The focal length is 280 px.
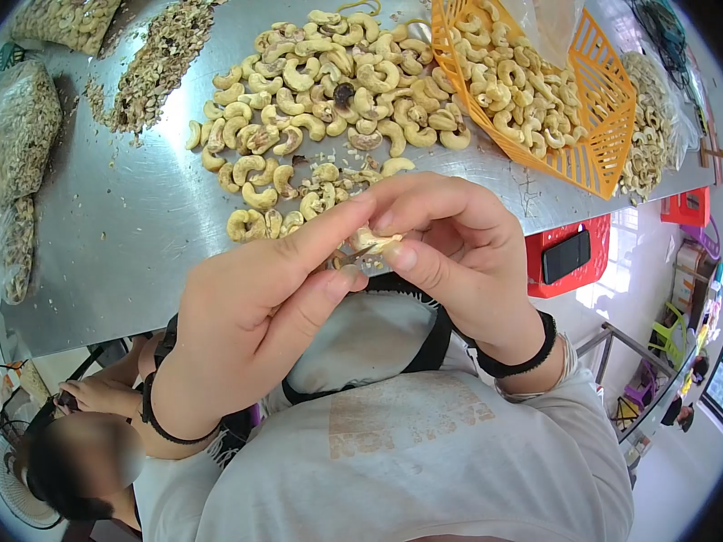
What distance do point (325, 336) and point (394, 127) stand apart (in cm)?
21.2

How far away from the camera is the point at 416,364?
26.2cm

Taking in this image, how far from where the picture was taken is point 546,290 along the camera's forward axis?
1.683 feet

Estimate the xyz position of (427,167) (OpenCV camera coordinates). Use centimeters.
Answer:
(5.3, -8.2, 20.7)

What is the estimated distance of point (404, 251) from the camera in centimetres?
11.4

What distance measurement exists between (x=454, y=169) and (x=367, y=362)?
0.19 metres

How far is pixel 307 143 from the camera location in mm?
194

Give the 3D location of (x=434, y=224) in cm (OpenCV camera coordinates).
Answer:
(4.0, -2.5, 14.7)

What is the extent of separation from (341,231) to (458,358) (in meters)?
0.25

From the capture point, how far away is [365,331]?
0.945 ft

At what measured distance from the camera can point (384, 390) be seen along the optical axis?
0.677 feet

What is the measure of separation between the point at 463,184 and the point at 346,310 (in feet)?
0.77

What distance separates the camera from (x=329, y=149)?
0.20 m

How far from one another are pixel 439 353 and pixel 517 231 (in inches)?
7.71

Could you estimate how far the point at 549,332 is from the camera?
183 millimetres

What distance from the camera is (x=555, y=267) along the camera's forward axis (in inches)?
18.97

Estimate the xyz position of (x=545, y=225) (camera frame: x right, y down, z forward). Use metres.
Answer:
(0.187, -0.046, 0.235)
